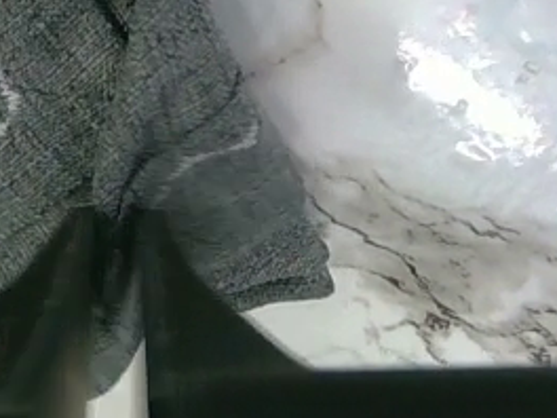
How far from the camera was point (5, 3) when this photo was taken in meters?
0.133

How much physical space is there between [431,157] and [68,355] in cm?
8.7

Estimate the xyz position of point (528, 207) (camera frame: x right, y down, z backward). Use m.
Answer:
(0.048, -0.001, -0.172)

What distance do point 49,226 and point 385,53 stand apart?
7.0cm

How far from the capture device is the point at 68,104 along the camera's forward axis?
14.0 cm

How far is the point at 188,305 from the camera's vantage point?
0.324ft

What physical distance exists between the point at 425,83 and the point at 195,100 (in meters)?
0.045

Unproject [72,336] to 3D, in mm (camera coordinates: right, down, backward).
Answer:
(-28, 17, -113)

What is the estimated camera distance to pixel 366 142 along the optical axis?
166mm

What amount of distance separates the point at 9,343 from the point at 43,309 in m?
0.011

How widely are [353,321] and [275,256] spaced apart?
0.038m

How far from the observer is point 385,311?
190mm

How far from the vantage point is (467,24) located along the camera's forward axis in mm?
151

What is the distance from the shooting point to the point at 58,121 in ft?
0.464

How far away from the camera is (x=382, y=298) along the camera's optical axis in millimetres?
188

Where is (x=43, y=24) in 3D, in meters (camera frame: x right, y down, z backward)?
(-0.040, -0.031, -0.135)

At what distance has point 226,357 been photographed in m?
0.083

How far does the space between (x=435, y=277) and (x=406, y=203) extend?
0.064ft
